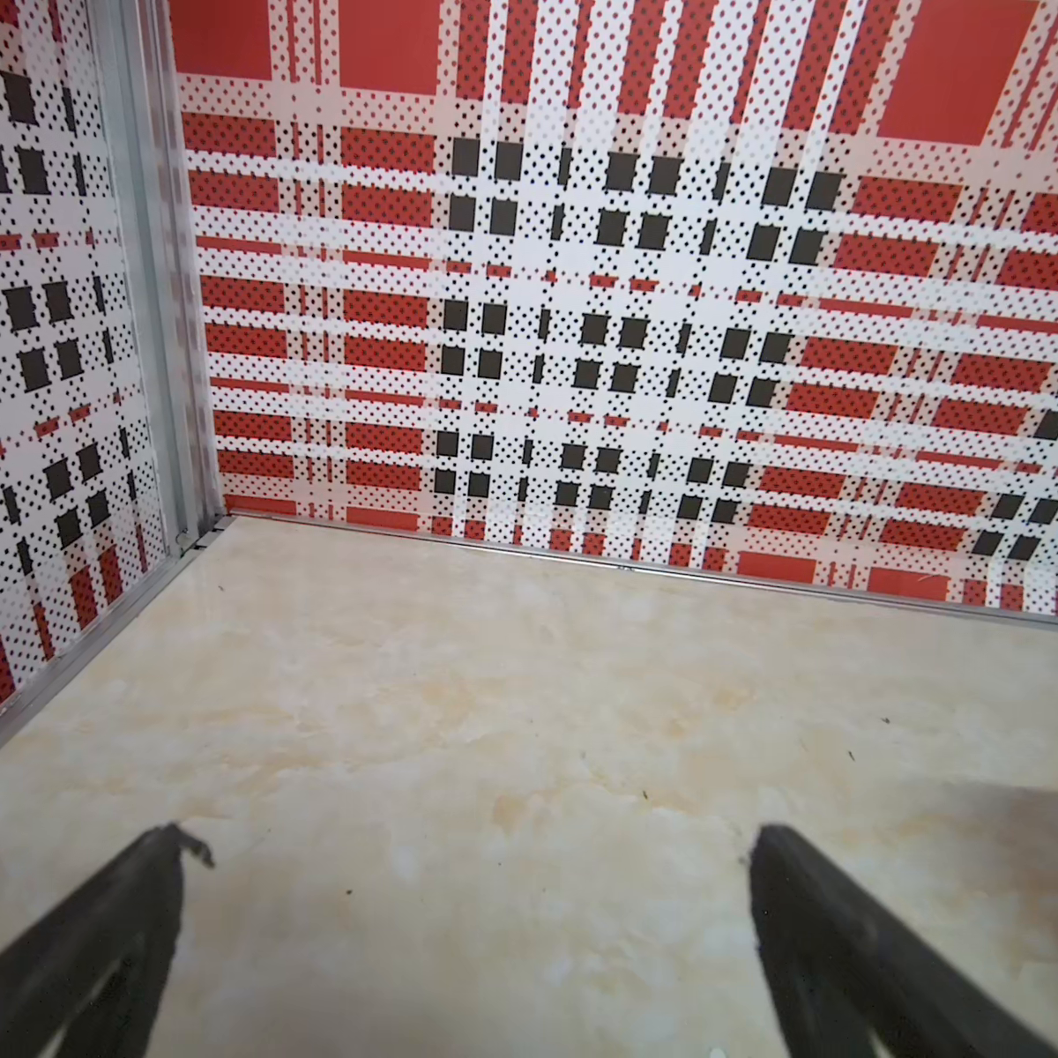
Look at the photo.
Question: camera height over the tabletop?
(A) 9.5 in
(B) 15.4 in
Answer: (A)

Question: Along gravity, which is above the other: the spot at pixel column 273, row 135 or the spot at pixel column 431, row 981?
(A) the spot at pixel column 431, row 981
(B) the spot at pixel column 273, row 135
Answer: (B)

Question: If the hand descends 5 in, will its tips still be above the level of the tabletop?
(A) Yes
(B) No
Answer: (A)

